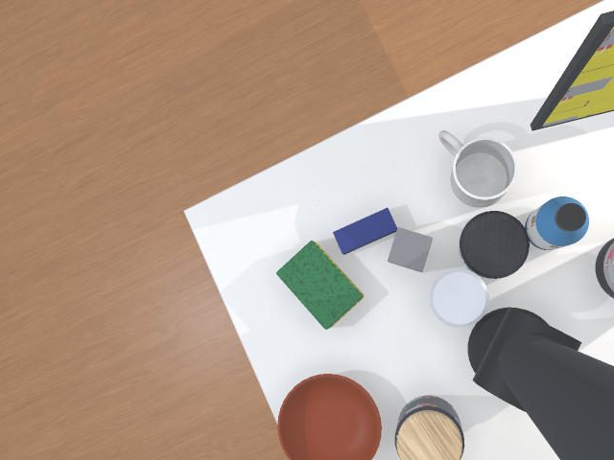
How long would a straight line from the surface at <559, 215> to the jar located at <429, 430> be? Answer: 11.0 inches
Depth reading at the surface at <437, 280>? Answer: 29.4 inches
i need the depth for the jar located at <429, 430> Answer: 29.5 inches
Please tell me the depth of the can located at <493, 244> as seen from the camera. Answer: 32.3 inches
